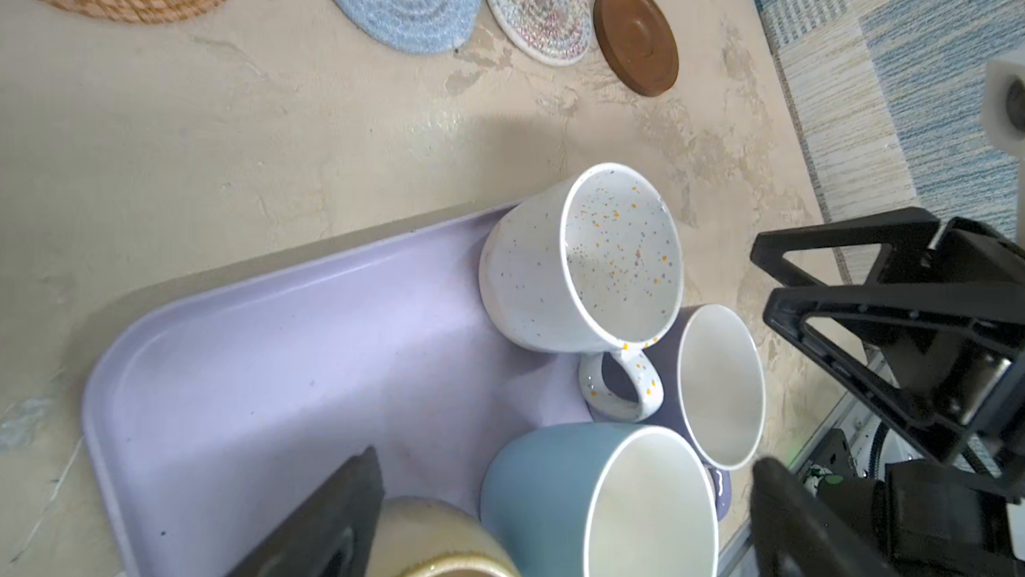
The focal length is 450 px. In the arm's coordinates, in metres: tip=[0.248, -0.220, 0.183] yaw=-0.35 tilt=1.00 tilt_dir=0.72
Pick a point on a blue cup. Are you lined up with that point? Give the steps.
Blue cup: pixel (596, 495)
Going straight down, the gripper lands at: (348, 445)
Error right in the image ~ 0.064 m
Error up in the image ~ -0.015 m
Image right, in the arm's axes = (cos(yaw), sin(yaw)) = (cos(-0.35), sin(-0.35)) = (0.939, -0.343)
Image up, in the arm's axes = (-sin(yaw), cos(yaw)) = (0.343, 0.939)
Move = error right * image right + error up * image up = 0.064 * (0.939, -0.343) + (-0.015) * (0.343, 0.939) = (0.055, -0.036) m
Target = tip + move = (0.248, -0.220) + (0.055, -0.036) = (0.303, -0.256) m
Distance to move = sqrt(0.055**2 + (-0.036)**2) = 0.066 m
Lined up (within 0.02 m)? 0.066 >= 0.02, so no
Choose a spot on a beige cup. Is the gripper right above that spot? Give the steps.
Beige cup: pixel (425, 543)
Going straight down, the gripper lands at: (348, 445)
Error right in the image ~ 0.008 m
Error up in the image ~ -0.026 m
Image right, in the arm's axes = (cos(yaw), sin(yaw)) = (cos(-0.35), sin(-0.35)) = (0.939, -0.343)
Image up, in the arm's axes = (-sin(yaw), cos(yaw)) = (0.343, 0.939)
Move = error right * image right + error up * image up = 0.008 * (0.939, -0.343) + (-0.026) * (0.343, 0.939) = (-0.001, -0.027) m
Target = tip + move = (0.248, -0.220) + (-0.001, -0.027) = (0.247, -0.247) m
Distance to move = sqrt((-0.001)**2 + (-0.027)**2) = 0.027 m
Lined up (within 0.02 m)? 0.027 >= 0.02, so no
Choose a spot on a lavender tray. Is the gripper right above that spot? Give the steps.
Lavender tray: pixel (348, 351)
Going straight down, the gripper lands at: (348, 445)
Error right in the image ~ -0.007 m
Error up in the image ~ 0.040 m
Image right, in the arm's axes = (cos(yaw), sin(yaw)) = (cos(-0.35), sin(-0.35)) = (0.939, -0.343)
Image up, in the arm's axes = (-sin(yaw), cos(yaw)) = (0.343, 0.939)
Move = error right * image right + error up * image up = -0.007 * (0.939, -0.343) + 0.040 * (0.343, 0.939) = (0.007, 0.040) m
Target = tip + move = (0.248, -0.220) + (0.007, 0.040) = (0.255, -0.180) m
Distance to move = sqrt(0.007**2 + 0.040**2) = 0.041 m
Lined up (within 0.02 m)? 0.041 >= 0.02, so no
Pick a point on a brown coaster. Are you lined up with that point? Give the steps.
Brown coaster: pixel (632, 28)
Going straight down, the gripper lands at: (348, 445)
Error right in the image ~ 0.204 m
Error up in the image ~ 0.337 m
Image right, in the arm's axes = (cos(yaw), sin(yaw)) = (cos(-0.35), sin(-0.35)) = (0.939, -0.343)
Image up, in the arm's axes = (-sin(yaw), cos(yaw)) = (0.343, 0.939)
Move = error right * image right + error up * image up = 0.204 * (0.939, -0.343) + 0.337 * (0.343, 0.939) = (0.307, 0.246) m
Target = tip + move = (0.248, -0.220) + (0.307, 0.246) = (0.555, 0.026) m
Distance to move = sqrt(0.307**2 + 0.246**2) = 0.393 m
Lined up (within 0.02 m)? 0.393 >= 0.02, so no
